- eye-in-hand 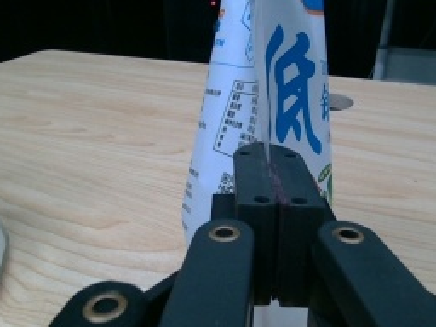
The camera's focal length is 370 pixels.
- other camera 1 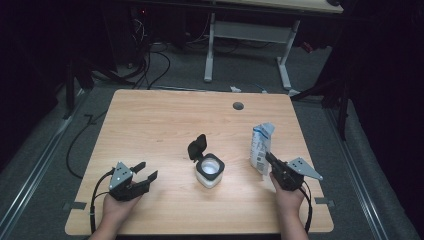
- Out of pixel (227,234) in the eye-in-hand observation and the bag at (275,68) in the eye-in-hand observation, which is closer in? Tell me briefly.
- Pixel (227,234) in the eye-in-hand observation.
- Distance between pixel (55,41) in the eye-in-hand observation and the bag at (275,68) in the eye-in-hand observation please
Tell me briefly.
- I get 1504 mm.
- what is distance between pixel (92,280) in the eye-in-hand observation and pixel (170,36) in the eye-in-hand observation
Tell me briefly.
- The distance is about 1441 mm.
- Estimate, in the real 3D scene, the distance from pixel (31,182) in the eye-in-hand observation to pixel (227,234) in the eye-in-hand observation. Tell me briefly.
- Close to 269 mm.
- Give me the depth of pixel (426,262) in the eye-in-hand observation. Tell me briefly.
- Pixel (426,262) in the eye-in-hand observation sits about 195 mm away.
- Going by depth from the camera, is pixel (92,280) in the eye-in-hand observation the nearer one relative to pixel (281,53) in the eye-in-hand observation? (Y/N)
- N.
